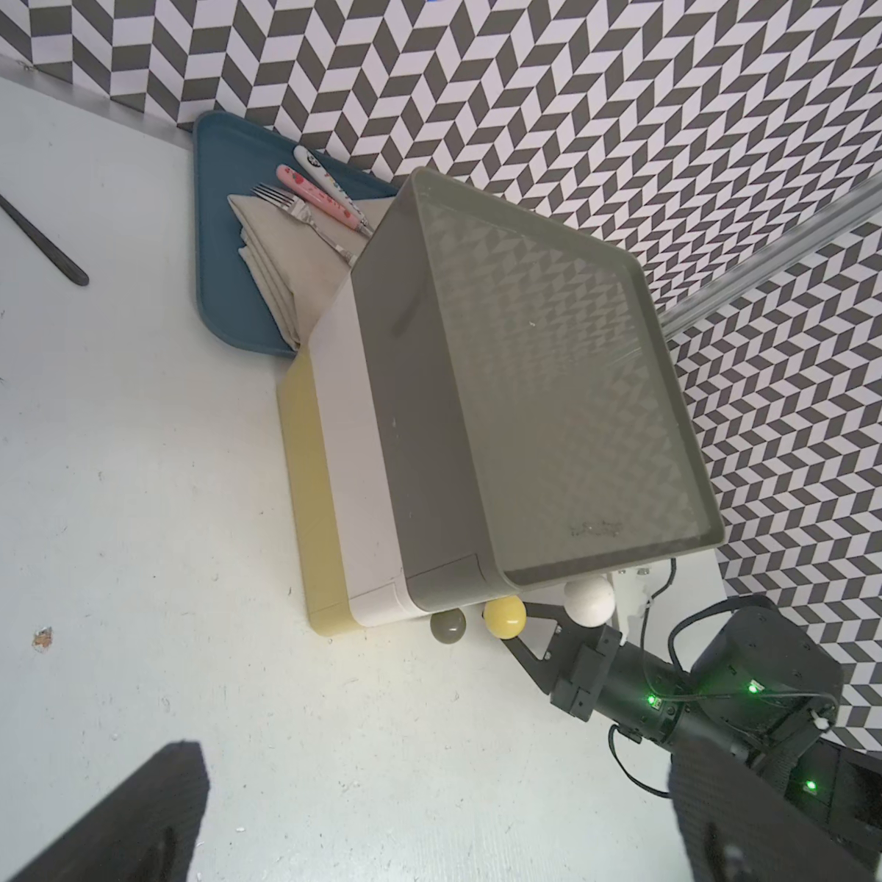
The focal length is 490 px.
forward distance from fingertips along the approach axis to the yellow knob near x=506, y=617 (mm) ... 197
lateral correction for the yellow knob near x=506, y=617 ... right
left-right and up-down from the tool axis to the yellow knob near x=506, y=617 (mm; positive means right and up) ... [63, -146]
